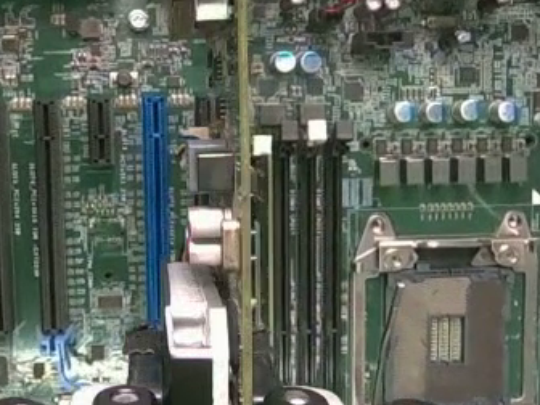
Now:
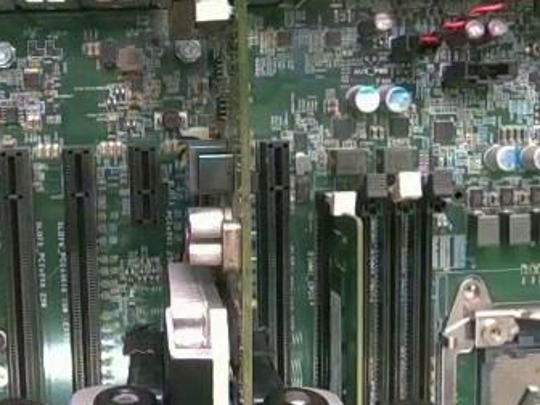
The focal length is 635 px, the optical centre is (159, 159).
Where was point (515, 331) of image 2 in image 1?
[414, 260]
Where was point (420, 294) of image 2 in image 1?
[332, 227]
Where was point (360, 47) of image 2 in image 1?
[282, 19]
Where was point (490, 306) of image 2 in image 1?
[394, 238]
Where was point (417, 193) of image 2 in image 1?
[322, 137]
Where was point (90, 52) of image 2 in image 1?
[57, 22]
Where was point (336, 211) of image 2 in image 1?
[256, 152]
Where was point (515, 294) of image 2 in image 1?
[414, 229]
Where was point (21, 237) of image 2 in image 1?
out of view
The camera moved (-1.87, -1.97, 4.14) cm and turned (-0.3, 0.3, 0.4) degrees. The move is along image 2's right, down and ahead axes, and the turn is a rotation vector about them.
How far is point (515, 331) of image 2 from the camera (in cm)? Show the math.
In image 1: (414, 260)
Lens distortion: small
Corrected for the turn = (414, 260) rotated by (0.3, -0.3, -0.4) degrees = (411, 255)
Disparity in x = 411 - 515 = -104 px
Pixels from centre = 411 - 159 = 252 px
Depth = (focal length * move right - pixels from centre * move ahead) / disparity = (635 * (-1.87) - 252 * 4.14) / (-104) = (-1187.45 - 1043.28) / (-104) = -2230.73 / (-104) = 21.4 cm
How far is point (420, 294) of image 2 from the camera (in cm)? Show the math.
In image 1: (332, 227)
Lens distortion: small
Corrected for the turn = (332, 227) rotated by (0.3, -0.3, -0.4) degrees = (329, 222)
Disparity in x = 329 - 420 = -91 px
Pixels from centre = 329 - 159 = 170 px
Depth = (focal length * move right - pixels from centre * move ahead) / disparity = (635 * (-1.87) - 170 * 4.14) / (-91) = (-1187.45 - 703.8) / (-91) = -1891.25 / (-91) = 20.8 cm
